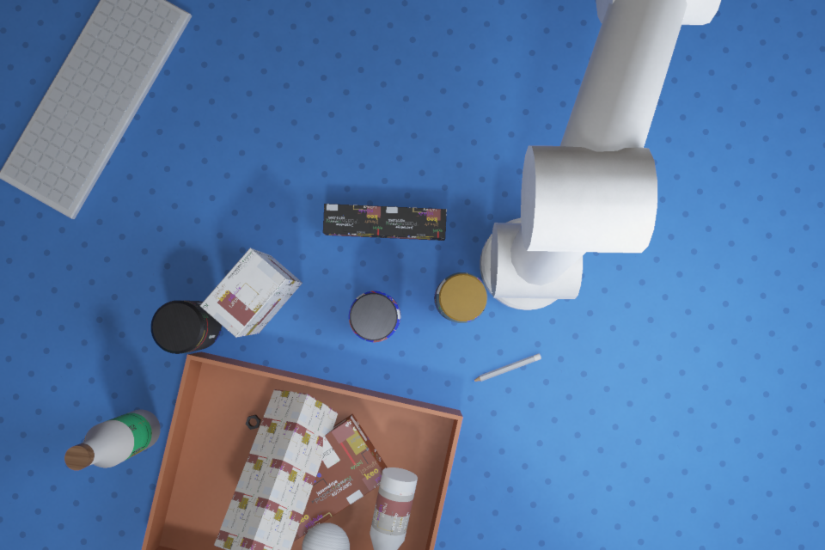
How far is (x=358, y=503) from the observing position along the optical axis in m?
1.209

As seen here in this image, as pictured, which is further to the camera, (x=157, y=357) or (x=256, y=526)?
(x=157, y=357)

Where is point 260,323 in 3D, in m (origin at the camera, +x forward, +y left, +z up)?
(1.164, 0.218, -0.070)

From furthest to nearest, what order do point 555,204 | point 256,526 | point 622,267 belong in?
point 622,267, point 256,526, point 555,204

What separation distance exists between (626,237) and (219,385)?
0.696 m

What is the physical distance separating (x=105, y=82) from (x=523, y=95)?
0.634 metres

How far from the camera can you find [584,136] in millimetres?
784

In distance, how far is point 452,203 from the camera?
1230 mm

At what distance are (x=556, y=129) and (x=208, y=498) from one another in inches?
30.09

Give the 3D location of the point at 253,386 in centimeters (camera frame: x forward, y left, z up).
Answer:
(121.6, 24.0, -16.7)

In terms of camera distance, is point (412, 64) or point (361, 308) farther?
point (412, 64)

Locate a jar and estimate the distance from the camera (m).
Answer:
(374, 316), 1.106 m

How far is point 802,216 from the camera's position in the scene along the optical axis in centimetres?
122.9

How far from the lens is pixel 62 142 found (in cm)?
121.7

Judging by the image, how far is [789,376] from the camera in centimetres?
121.9

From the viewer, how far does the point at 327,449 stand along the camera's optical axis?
1150mm

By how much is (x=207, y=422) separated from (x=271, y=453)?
0.160 metres

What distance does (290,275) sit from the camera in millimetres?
1167

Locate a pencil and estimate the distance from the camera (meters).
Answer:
(508,368), 1.212 meters
